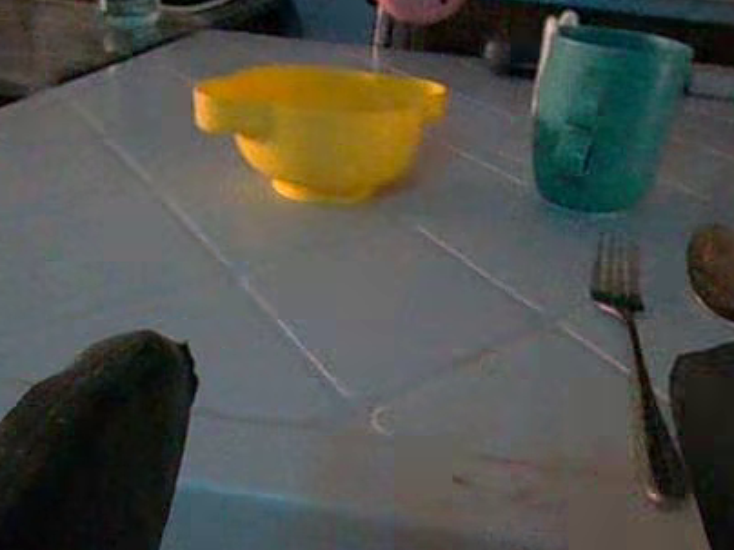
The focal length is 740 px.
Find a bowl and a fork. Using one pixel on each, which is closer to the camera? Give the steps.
Bowl: pixel (317, 129), depth ≈ 34.9 cm
Fork: pixel (654, 440), depth ≈ 22.9 cm
Comparison: 22.9 < 34.9
Closer: fork
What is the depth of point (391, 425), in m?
0.226
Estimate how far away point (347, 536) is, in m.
0.195
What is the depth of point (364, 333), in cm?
27.3
